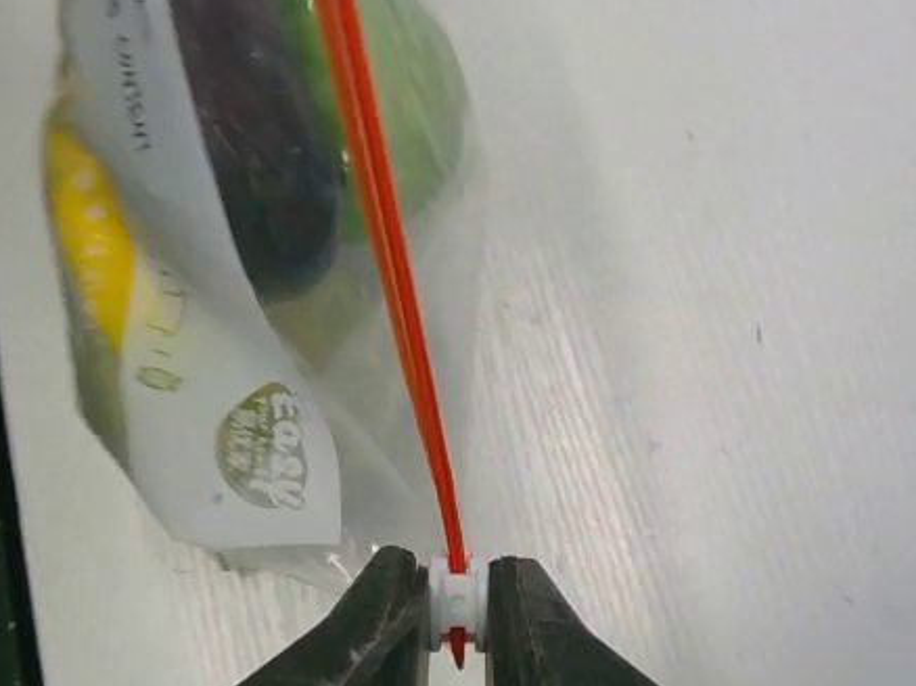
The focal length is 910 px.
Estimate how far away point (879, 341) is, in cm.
35.7
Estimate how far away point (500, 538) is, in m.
0.347
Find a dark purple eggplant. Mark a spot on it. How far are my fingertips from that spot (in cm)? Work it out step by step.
Where the fingertips would meet: pixel (458, 575), depth ≈ 14.9 cm
Dark purple eggplant: pixel (268, 139), depth ≈ 17.6 cm
Ahead = object depth - fingertip depth = 17.6 - 14.9 = 2.7 cm
Right of the fingertips ≈ -3.8 cm
Down from the fingertips ≈ -8.2 cm
Total distance = √(ahead² + right² + down²) = √(2.7² + (-3.8)² + (-8.2)²) = 9.4 cm
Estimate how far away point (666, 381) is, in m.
0.357
